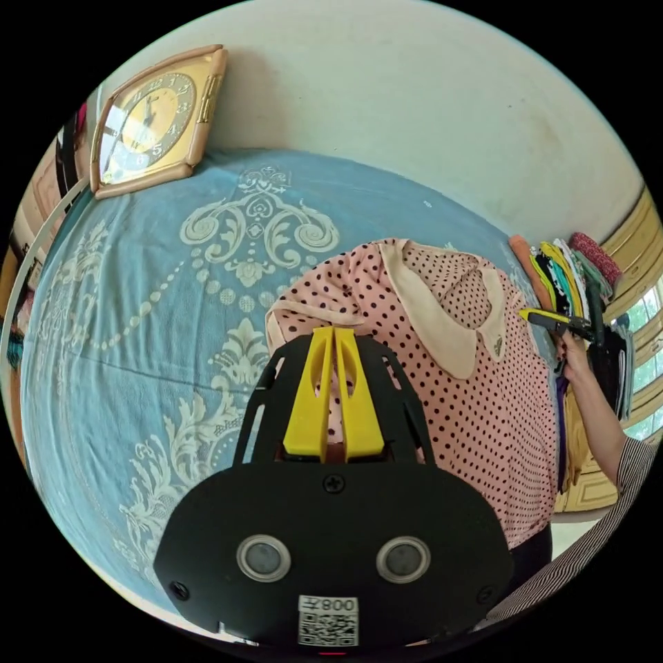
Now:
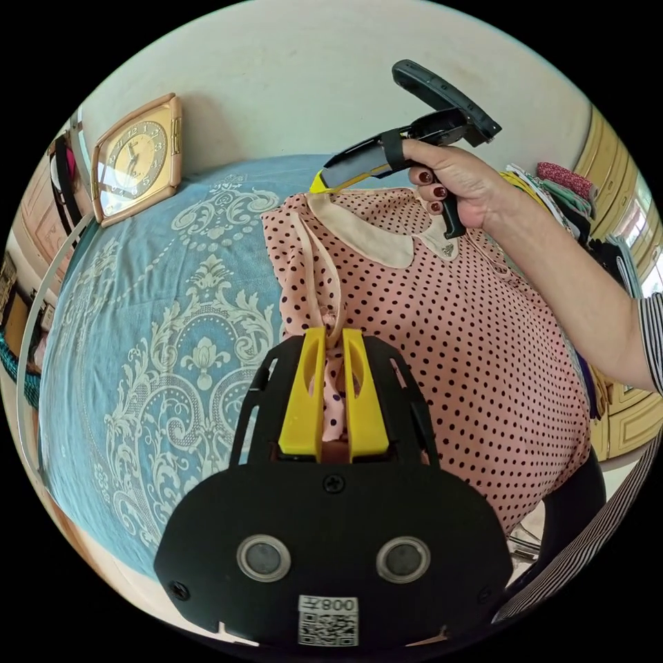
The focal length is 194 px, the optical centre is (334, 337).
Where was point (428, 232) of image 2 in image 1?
[487, 324]
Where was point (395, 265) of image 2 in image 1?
[460, 377]
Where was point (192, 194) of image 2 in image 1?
[213, 183]
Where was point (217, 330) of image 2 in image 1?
hidden
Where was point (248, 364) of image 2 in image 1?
hidden
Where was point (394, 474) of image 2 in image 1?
on the gripper
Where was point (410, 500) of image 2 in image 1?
on the gripper
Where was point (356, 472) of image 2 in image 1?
on the gripper
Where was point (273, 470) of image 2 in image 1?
on the gripper
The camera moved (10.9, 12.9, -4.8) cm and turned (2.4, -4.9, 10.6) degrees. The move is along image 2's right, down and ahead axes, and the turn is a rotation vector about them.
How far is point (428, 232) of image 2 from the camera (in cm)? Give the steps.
Same point in image 1: (487, 324)
Lens distortion: too large to triangulate
Estimated depth: about 29.7 cm
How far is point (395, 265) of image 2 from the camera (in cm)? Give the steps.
Same point in image 1: (460, 377)
Lens distortion: too large to triangulate
Estimated depth: about 25.5 cm
